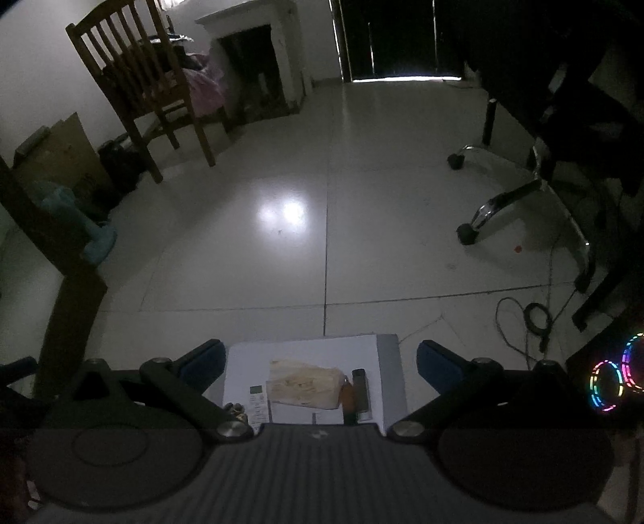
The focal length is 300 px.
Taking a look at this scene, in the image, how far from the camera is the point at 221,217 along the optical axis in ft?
3.374

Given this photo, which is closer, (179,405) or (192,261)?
(179,405)

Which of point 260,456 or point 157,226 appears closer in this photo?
point 260,456

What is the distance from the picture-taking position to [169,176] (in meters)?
1.252

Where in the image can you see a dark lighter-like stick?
(359, 389)

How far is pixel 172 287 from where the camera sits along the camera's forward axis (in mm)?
837

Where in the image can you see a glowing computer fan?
(608, 385)

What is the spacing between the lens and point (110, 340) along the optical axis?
71.7 cm

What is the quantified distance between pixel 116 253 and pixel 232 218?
48.8cm

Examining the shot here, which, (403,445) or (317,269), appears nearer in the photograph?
(403,445)

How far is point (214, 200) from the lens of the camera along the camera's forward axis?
3.593 ft

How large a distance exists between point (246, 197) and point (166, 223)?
13.14 inches

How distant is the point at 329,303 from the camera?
2.606 feet

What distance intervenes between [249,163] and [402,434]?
1376 millimetres

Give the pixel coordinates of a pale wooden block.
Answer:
[306,383]

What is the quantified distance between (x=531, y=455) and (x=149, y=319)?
3.030ft

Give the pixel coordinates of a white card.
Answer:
(258, 403)

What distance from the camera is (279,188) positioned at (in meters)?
1.117

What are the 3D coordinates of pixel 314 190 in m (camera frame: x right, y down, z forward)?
(-0.048, -0.331, 1.101)

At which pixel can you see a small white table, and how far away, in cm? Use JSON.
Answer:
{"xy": [250, 363], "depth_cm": 68.0}

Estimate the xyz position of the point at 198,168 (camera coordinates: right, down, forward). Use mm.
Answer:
(-621, -527, 1272)

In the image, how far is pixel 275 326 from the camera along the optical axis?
29.77 inches
